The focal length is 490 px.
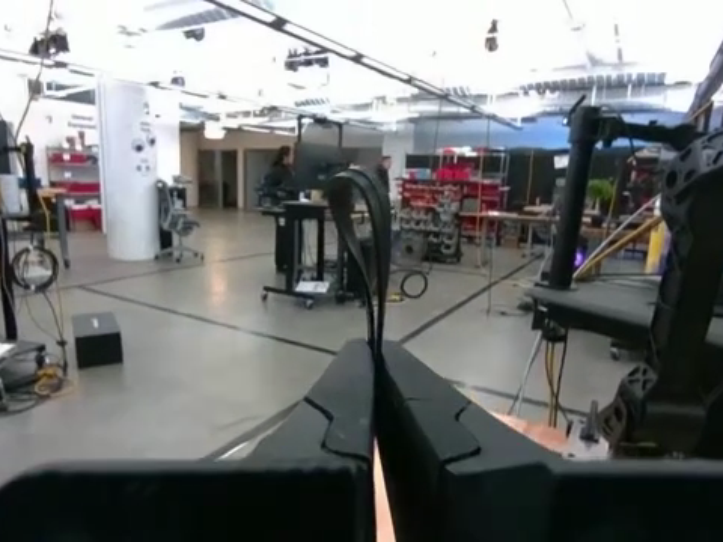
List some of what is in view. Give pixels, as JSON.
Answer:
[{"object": "shears", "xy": [366, 226]}]

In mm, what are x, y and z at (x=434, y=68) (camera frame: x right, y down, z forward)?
(790, -2226, 5436)

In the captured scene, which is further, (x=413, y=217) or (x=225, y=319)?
(x=413, y=217)

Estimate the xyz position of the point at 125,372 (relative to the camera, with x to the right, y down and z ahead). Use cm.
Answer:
(-142.5, 61.4, 283.6)

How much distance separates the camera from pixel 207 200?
6146 millimetres

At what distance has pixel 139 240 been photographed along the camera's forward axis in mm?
5267

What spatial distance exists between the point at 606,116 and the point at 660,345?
603 mm

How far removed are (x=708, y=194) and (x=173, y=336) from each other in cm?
348.5

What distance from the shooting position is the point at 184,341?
338.0 cm

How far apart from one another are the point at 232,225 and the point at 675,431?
606.7 centimetres

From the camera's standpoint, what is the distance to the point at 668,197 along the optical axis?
50.6cm

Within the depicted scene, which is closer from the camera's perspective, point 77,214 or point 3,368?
point 3,368

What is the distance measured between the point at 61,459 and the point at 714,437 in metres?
2.277

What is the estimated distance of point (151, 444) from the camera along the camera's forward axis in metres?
2.153

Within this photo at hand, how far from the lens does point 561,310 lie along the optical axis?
1.031 m

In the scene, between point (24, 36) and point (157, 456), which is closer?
point (157, 456)

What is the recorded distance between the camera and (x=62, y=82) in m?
5.081

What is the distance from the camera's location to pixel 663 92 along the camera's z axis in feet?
17.108
